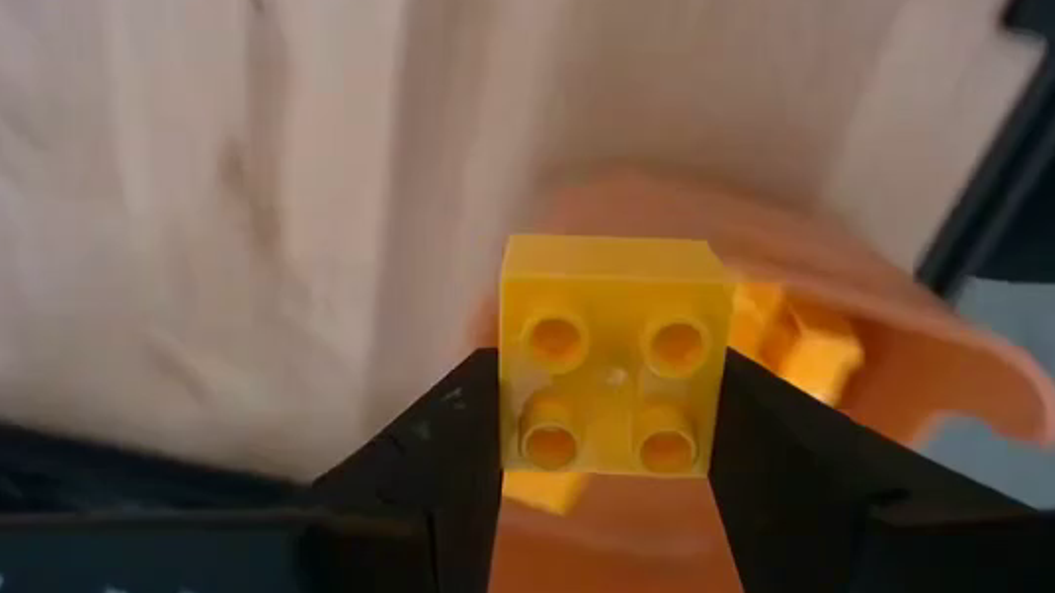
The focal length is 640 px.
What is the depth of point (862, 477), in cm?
6.1
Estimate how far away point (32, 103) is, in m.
0.21
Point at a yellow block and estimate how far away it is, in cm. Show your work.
Location: (613, 354)
Opposite edges: (612, 473), (622, 238)
Size in the image = √((622 - 612)² + (473 - 238)²) = 235 px
Actual size ≈ 3.5 cm
Distance from the camera = focal length · actual size / size in the image = 640 · 3.5 / 235 = 9.5 cm
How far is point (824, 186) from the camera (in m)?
0.21
